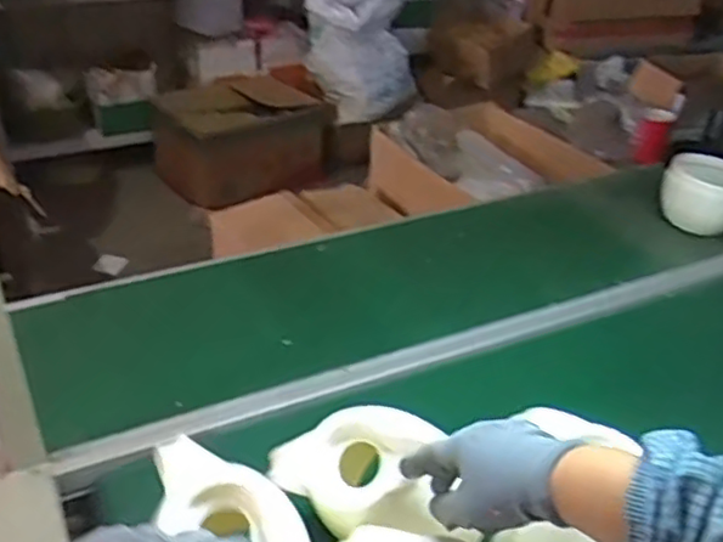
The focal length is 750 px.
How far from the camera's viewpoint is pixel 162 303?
1124mm

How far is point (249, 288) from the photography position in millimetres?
1168

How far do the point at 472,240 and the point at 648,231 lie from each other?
36.8 centimetres

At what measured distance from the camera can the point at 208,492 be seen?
554 mm

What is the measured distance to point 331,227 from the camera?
176.1cm

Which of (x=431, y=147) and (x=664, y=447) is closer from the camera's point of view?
(x=664, y=447)

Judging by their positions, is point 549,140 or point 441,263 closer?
point 441,263

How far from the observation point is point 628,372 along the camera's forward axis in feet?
3.878

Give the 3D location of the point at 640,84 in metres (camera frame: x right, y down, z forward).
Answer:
(0.757, -0.506, 2.079)

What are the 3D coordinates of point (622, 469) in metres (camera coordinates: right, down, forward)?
(0.165, 0.126, 0.483)

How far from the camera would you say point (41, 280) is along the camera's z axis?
1873mm

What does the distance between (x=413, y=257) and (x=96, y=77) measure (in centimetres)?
191.7

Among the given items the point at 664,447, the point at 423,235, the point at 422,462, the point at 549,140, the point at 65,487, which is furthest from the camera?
the point at 549,140

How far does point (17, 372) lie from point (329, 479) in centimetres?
35.6

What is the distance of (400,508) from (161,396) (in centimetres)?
69.3

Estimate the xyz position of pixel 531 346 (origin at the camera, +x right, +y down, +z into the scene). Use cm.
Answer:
(24.3, 10.9, 108.7)

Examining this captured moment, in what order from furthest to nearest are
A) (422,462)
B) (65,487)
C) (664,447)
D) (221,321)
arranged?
(221,321), (65,487), (422,462), (664,447)

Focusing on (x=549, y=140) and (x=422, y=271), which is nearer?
(x=422, y=271)

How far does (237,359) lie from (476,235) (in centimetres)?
46.6

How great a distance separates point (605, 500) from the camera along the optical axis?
19.03 inches

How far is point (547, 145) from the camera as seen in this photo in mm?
2141

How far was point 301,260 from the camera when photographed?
4.130 feet

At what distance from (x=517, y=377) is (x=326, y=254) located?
14.90 inches
